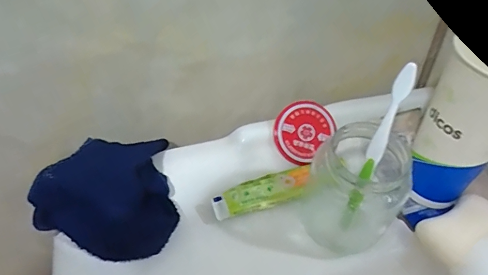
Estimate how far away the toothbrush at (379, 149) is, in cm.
34.8
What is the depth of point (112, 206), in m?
0.344
